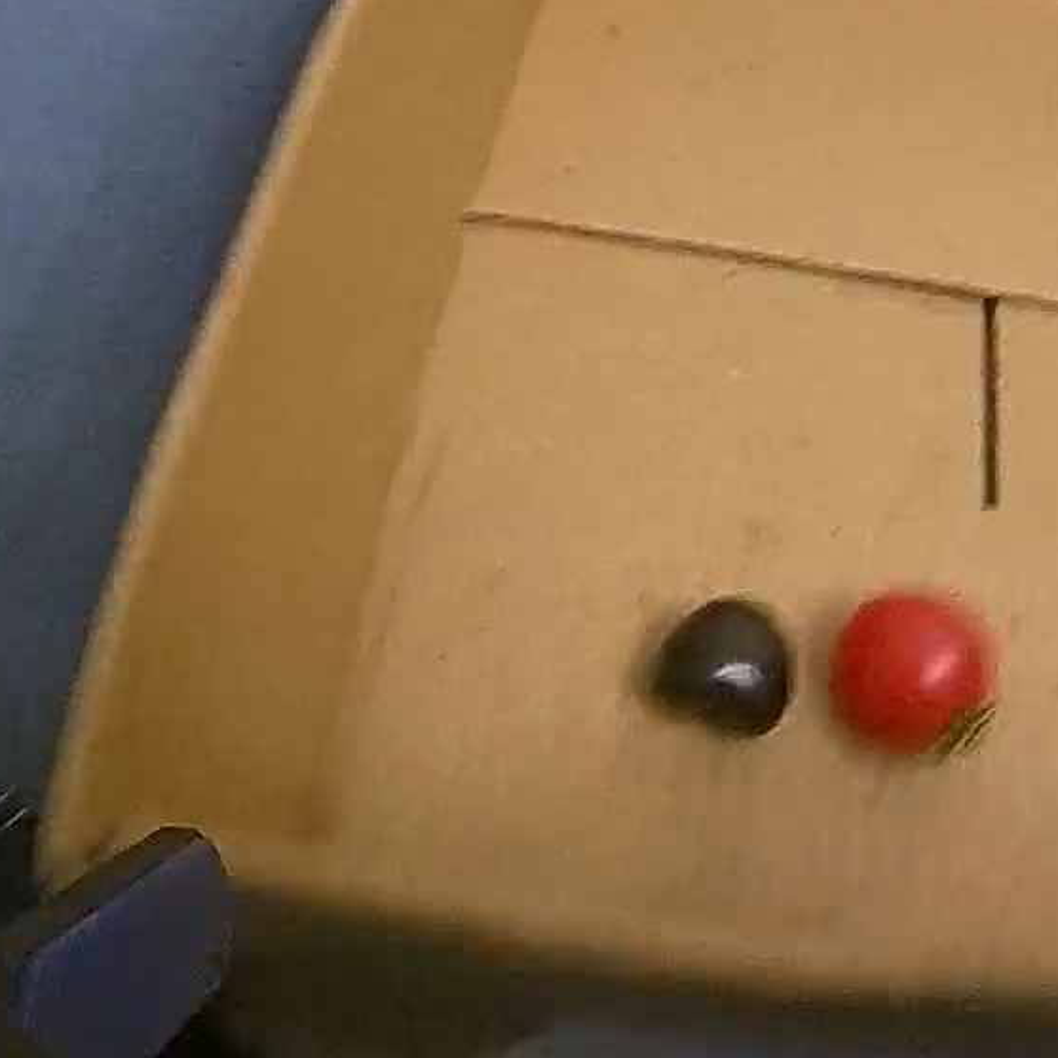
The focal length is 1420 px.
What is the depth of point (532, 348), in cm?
32.8
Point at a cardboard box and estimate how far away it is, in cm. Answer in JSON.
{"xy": [857, 130], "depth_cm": 37.2}
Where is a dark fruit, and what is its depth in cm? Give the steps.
Position in the image: (720, 671)
Endpoints: (666, 639), (791, 689)
Size in the image = √((791 − 666)² + (689 − 639)²) = 135 px
Real size ≈ 2.6 cm
Distance from the camera = focal length × real size / size in the image = 1420 × 2.6 / 135 = 27.3 cm
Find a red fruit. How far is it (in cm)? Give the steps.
Position in the image: (910, 661)
Endpoints: (831, 672), (992, 672)
Size in the image = 992 − 831 = 161 px
Real size ≈ 3.1 cm
Distance from the camera = focal length × real size / size in the image = 1420 × 3.1 / 161 = 27.3 cm
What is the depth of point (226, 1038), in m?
0.23
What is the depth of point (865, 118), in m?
0.37
